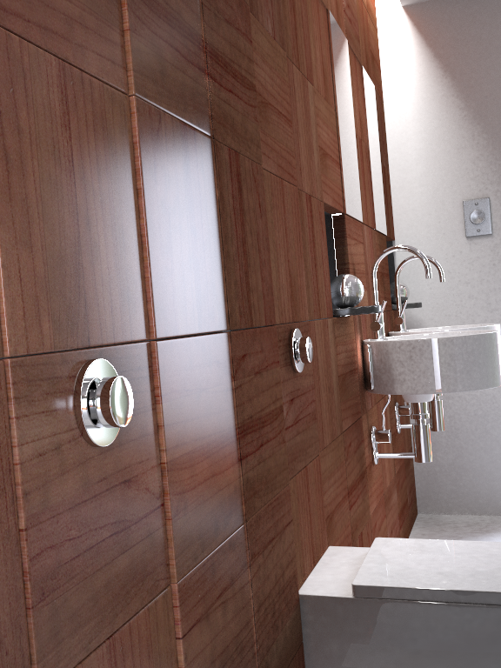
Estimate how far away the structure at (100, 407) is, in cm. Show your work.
Edge pixels: (102, 358), (102, 446)
True span ≈ 9.8 cm
Apparent span = 446 - 358 = 88 px
Focal length ≈ 770 px
Distance from the camera = focal length · true span / apparent span = 770 · 9.8 / 88 = 85.8 cm
